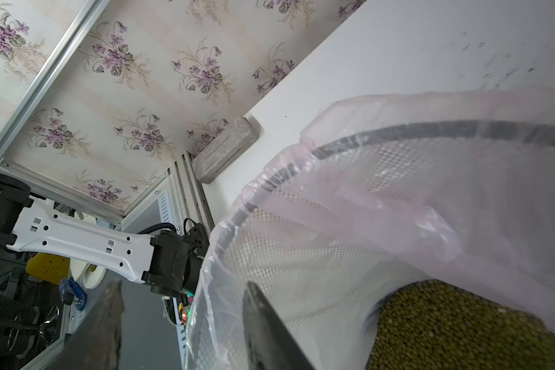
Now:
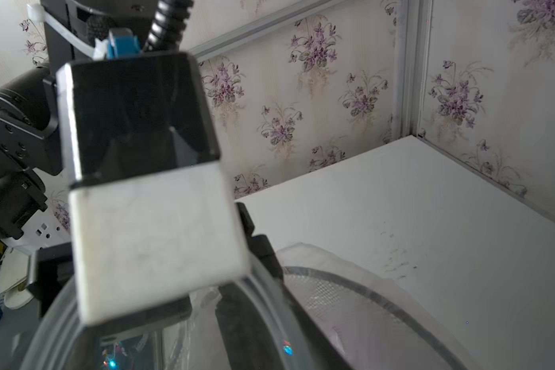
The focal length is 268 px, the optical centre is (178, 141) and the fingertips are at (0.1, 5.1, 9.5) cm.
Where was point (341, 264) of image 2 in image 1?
[415, 103]
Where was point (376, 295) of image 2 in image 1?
[503, 125]
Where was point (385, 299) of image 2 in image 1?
[525, 125]
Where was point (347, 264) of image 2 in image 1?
[424, 98]
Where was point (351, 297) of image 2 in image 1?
[448, 149]
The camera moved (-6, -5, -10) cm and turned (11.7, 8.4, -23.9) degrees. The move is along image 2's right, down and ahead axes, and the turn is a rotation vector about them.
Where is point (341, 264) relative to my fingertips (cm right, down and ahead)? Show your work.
Match in image 1: (415, 103)
Lens distortion: small, but non-square pixels can throw off triangulation
Depth by eye ≈ 25.0 cm
Right of the camera ≈ 15.2 cm
Down from the camera ≈ 10.8 cm
Offset = (right, down, depth) - fingertips = (15.2, 10.8, 25.0) - (0.1, 5.1, 9.5) = (15.1, 5.7, 15.5) cm
If I closed now, would that point be between the fingertips? no
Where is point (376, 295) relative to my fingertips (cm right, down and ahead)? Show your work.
Match in image 1: (503, 125)
Lens distortion: small
Corrected for the turn = (503, 125) rotated by (-11.7, -8.4, 23.9) degrees = (406, 291)
Parallax in x = 406 - 376 = 30 px
Pixels from centre = 406 - 178 = 228 px
Depth = (focal length * move right - pixels from centre * move ahead) / parallax = (268 * (-6) - 228 * (-10)) / 30 = (-1608 - (-2280)) / 30 = 672 / 30 = 22.4 cm
Right of the camera ≈ 16.6 cm
Down from the camera ≈ 12.1 cm
Offset = (right, down, depth) - fingertips = (16.6, 12.1, 22.4) - (0.1, 5.1, 9.5) = (16.5, 7.0, 12.9) cm
If I closed now, would that point be between the fingertips? no
